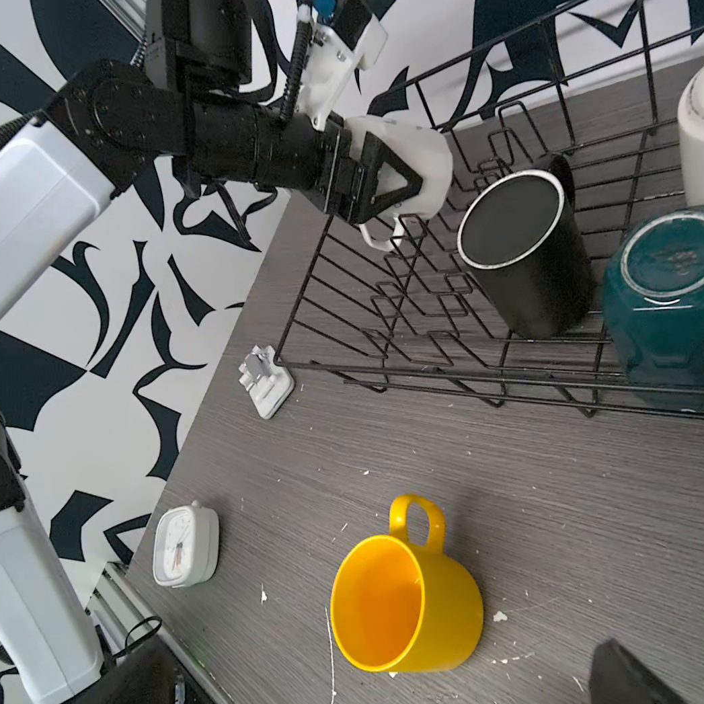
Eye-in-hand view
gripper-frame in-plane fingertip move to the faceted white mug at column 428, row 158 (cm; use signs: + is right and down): 5.1, -9.2
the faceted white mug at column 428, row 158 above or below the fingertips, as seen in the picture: above
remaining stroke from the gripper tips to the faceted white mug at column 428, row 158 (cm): 43.3
